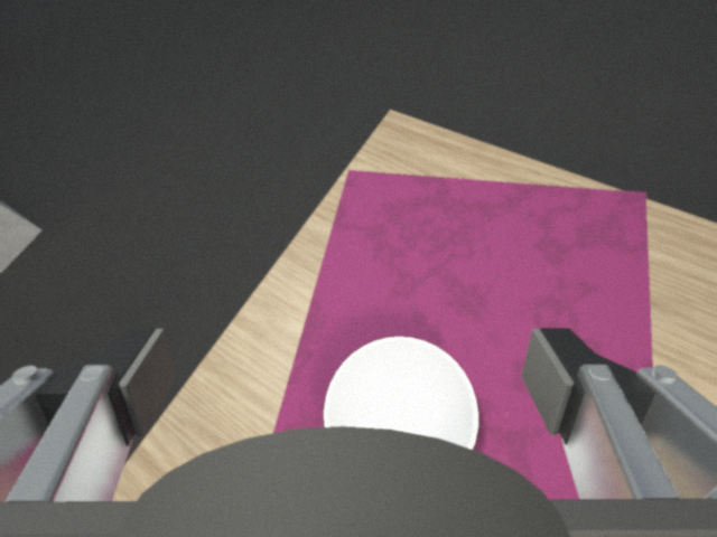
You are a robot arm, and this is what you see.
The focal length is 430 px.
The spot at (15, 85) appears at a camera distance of 1.8 meters.
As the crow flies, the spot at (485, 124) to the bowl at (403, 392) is 1.1 meters.
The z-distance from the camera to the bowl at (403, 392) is 0.4 meters.
